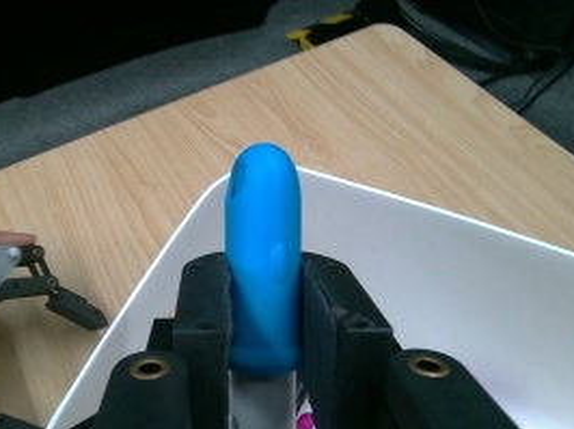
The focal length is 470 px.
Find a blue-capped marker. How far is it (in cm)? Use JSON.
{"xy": [264, 184], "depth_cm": 9.6}
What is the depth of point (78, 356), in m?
0.333
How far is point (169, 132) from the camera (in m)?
0.443
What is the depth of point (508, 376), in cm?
26.8
